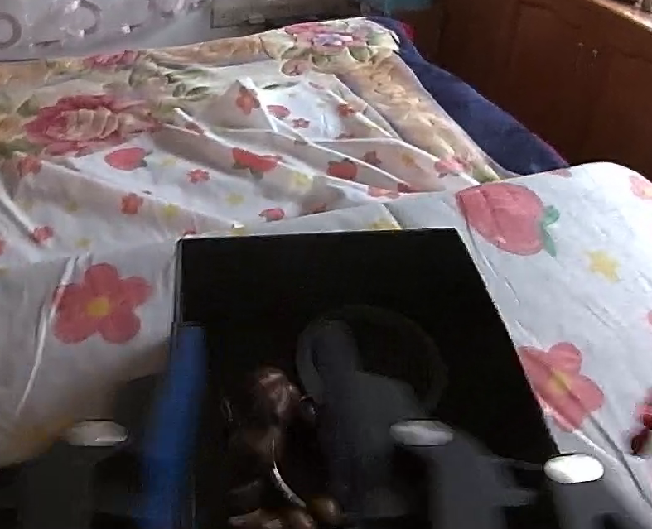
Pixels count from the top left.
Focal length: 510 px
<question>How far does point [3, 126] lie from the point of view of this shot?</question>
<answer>81.8 centimeters.</answer>
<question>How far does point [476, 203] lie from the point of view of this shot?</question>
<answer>34.9 centimeters.</answer>
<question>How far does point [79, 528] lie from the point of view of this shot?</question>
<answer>5.5 centimeters.</answer>
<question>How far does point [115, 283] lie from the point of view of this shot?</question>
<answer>26.0 centimeters.</answer>
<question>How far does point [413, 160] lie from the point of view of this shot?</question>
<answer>79.6 centimeters.</answer>
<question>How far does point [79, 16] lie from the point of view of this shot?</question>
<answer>155.6 centimeters.</answer>
